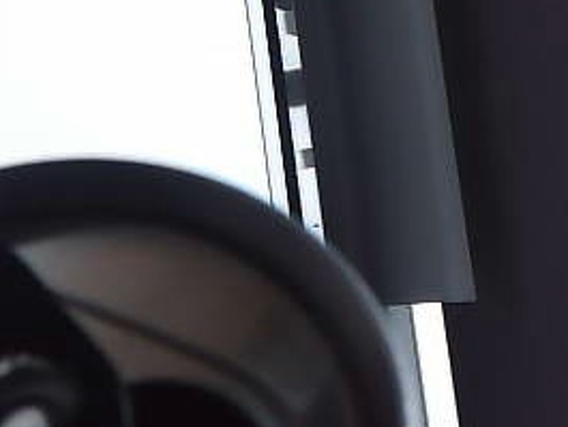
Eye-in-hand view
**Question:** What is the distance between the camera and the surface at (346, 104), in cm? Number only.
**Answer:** 53.8

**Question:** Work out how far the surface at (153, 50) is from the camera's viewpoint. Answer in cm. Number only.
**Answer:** 37.6

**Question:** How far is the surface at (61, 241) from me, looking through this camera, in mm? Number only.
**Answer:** 76

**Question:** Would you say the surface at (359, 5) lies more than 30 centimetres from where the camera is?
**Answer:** Yes.

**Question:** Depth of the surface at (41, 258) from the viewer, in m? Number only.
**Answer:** 0.075

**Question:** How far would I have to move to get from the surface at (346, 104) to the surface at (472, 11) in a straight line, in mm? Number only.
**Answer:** 84

